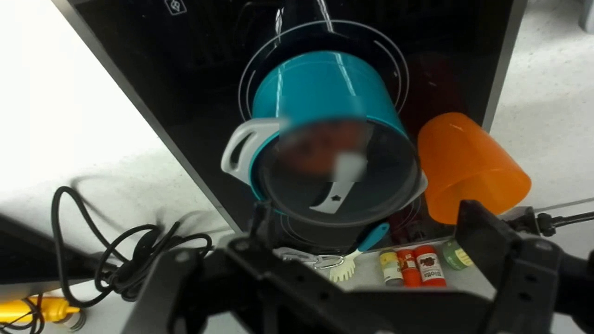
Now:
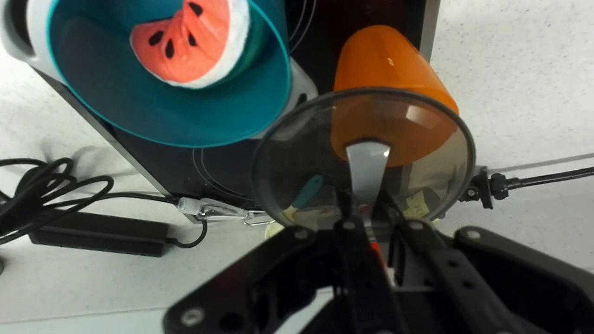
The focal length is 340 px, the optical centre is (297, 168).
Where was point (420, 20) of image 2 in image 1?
[483, 106]
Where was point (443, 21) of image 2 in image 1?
[501, 104]
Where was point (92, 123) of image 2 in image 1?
[205, 194]
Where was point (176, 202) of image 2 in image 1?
hidden
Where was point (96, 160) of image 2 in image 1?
[198, 221]
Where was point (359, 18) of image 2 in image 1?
[436, 108]
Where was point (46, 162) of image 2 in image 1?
[156, 225]
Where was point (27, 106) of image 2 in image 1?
[157, 184]
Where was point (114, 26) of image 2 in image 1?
hidden
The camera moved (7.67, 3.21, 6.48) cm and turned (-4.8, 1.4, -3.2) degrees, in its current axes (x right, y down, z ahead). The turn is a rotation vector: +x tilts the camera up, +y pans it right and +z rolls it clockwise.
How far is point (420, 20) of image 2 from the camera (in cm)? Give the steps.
Same point in image 1: (483, 106)
Lens distortion: small
Without the rotation = (483, 106) rotated by (4.8, -1.4, 3.2) degrees = (479, 87)
Shift in y = 87 - 20 = 67 px
Pixels from centre = 87 - 168 = -81 px
Depth = (focal length * move down - pixels from centre * move ahead) / shift = (340 * 3.21 - (-81) * 6.48) / 67 = (1091.4 - (-524.88)) / 67 = 1616.28 / 67 = 24.1 cm
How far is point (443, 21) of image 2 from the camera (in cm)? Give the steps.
Same point in image 1: (501, 104)
Lens distortion: small
Without the rotation = (501, 104) rotated by (4.8, -1.4, 3.2) degrees = (497, 87)
Shift in y = 87 - 21 = 66 px
Pixels from centre = 87 - 168 = -81 px
Depth = (focal length * move down - pixels from centre * move ahead) / shift = (340 * 3.21 - (-81) * 6.48) / 66 = (1091.4 - (-524.88)) / 66 = 1616.28 / 66 = 24.5 cm
